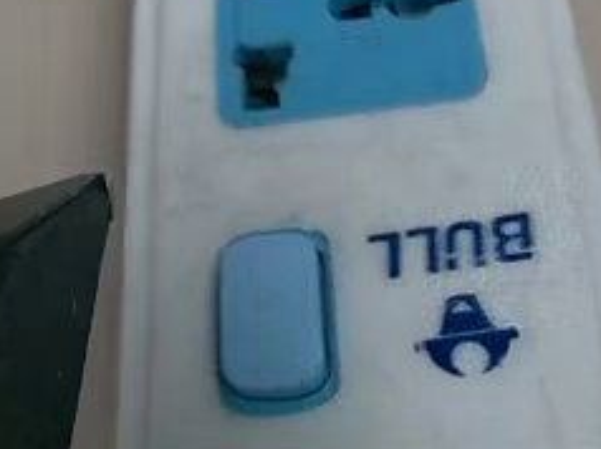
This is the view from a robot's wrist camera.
**Question:** What is the true length of the small blue switch, not its size in pixels? In mm, please.
**Answer:** ~20 mm

**Question:** How wide do my fingers need to spread to hold the small blue switch? In mm, please.
**Answer:** ~13 mm

**Question:** Distance of the small blue switch from the lens? In mm, please.
**Answer:** ~113 mm

